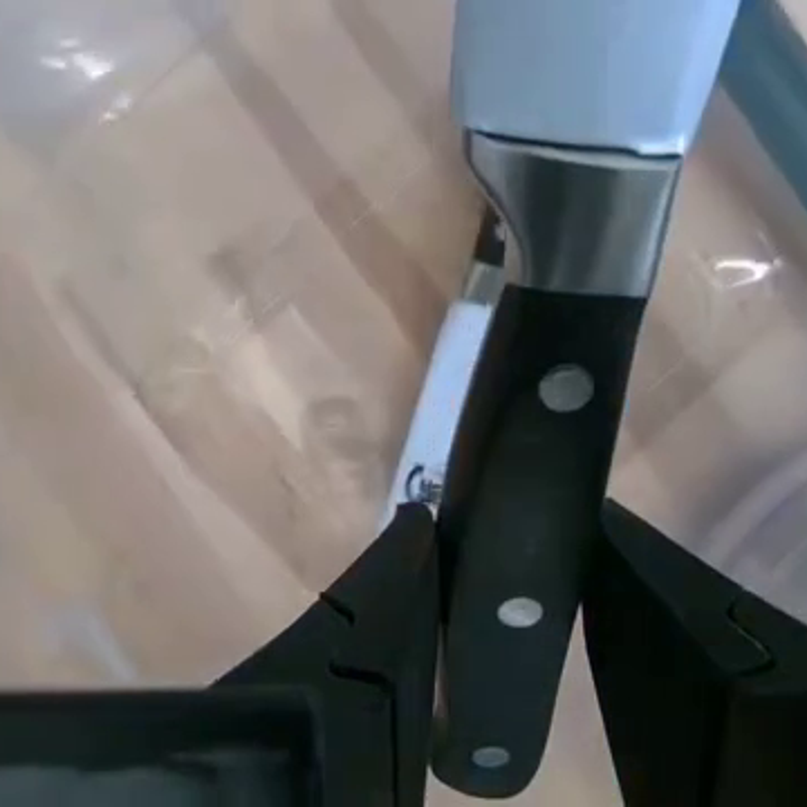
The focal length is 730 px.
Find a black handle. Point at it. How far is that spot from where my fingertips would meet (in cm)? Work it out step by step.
Where the fingertips would meet: at (516, 527), depth ≈ 10.9 cm
Black handle: at (530, 467), depth ≈ 8.4 cm
Ahead = object depth − fingertip depth = 8.4 − 10.9 = -2.5 cm
Right of the fingertips ≈ -0.1 cm
Down from the fingertips ≈ -1.1 cm
Distance = √(ahead² + right² + down²) = √((-2.5)² + (-0.1)² + (-1.1)²) = 2.7 cm
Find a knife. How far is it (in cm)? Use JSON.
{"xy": [583, 75], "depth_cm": 7.1}
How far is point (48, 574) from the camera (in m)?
0.261
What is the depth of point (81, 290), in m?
0.258
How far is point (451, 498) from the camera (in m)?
0.089
